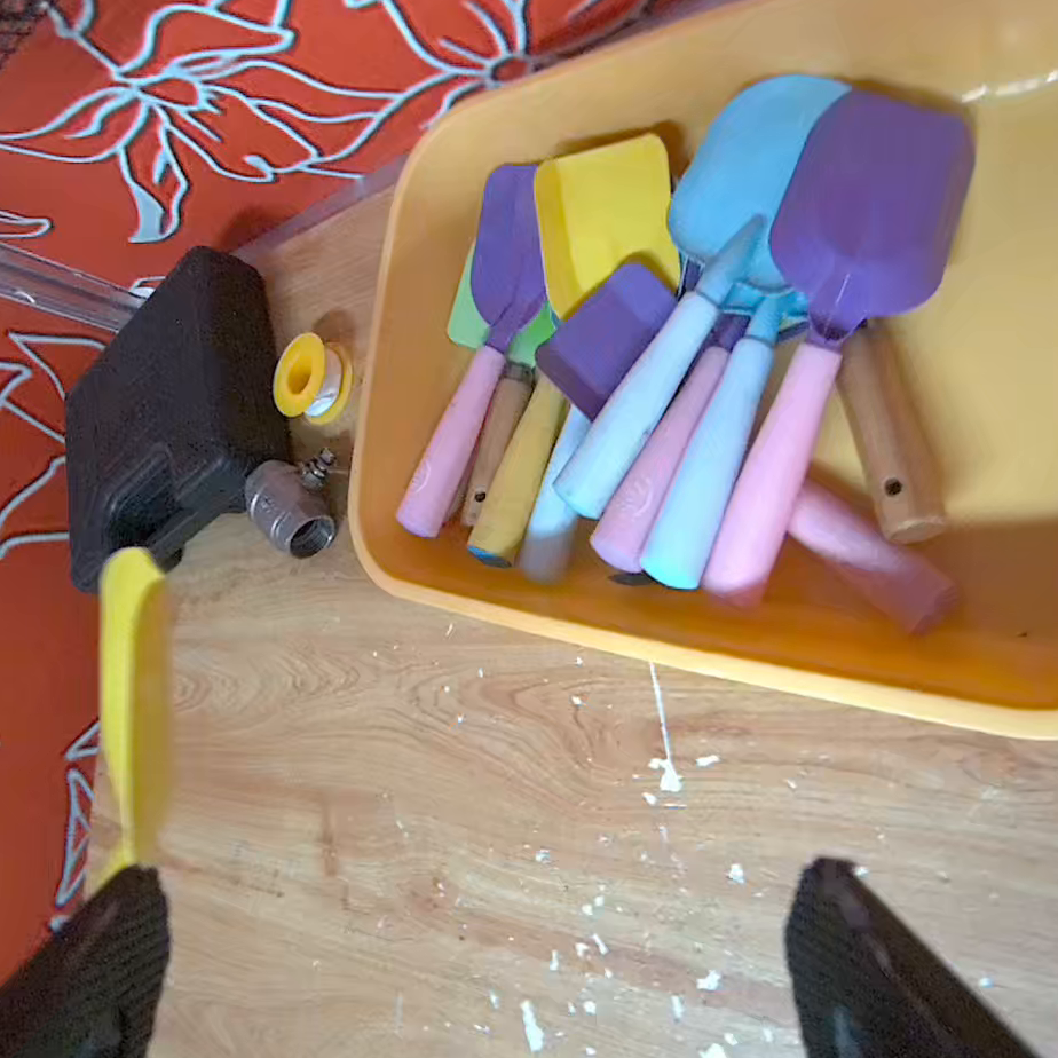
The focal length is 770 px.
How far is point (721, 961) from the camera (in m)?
0.33
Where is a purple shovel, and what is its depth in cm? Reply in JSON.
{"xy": [866, 219], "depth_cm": 29.8}
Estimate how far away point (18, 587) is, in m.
0.71
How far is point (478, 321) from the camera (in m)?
0.46
